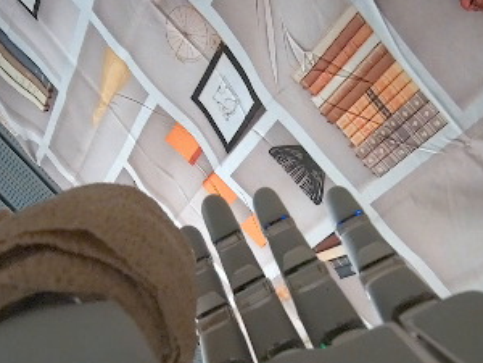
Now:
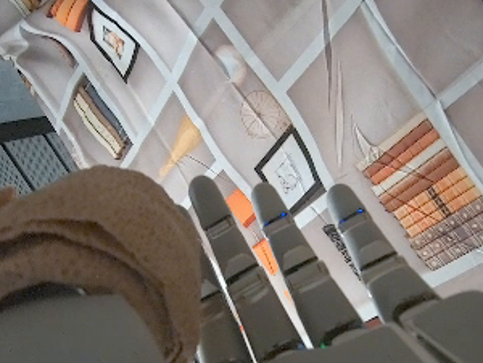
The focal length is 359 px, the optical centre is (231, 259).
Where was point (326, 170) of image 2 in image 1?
[263, 86]
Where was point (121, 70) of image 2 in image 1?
[28, 4]
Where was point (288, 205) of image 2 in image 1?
[231, 132]
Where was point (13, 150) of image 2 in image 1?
out of view
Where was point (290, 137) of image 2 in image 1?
[223, 56]
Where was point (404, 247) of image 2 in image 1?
[350, 158]
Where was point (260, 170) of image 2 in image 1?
[196, 98]
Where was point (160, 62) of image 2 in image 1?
out of view
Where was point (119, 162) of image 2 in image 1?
[49, 113]
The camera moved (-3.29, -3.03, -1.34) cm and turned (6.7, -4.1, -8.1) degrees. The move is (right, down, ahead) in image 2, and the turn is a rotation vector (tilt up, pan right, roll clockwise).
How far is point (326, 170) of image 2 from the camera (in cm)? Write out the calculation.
In image 1: (263, 86)
Lens distortion: small, but non-square pixels can throw off triangulation
Estimated depth ≈ 54.4 cm
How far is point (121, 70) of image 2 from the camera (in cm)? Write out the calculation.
In image 1: (28, 4)
Lens distortion: small, but non-square pixels can throw off triangulation
Estimated depth ≈ 70.1 cm
